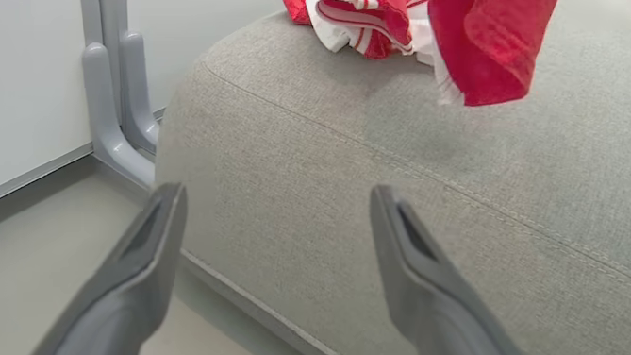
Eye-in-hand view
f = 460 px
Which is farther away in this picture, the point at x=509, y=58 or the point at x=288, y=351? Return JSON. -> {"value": "point at x=288, y=351"}
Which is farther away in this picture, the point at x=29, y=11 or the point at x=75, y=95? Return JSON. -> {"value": "point at x=75, y=95"}
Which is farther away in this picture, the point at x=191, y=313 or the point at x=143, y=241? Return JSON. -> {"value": "point at x=191, y=313"}
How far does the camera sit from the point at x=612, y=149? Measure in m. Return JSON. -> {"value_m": 0.41}
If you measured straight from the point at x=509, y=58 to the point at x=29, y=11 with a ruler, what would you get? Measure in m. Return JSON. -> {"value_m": 0.57}
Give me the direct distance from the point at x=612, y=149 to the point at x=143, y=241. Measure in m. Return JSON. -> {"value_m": 0.42}
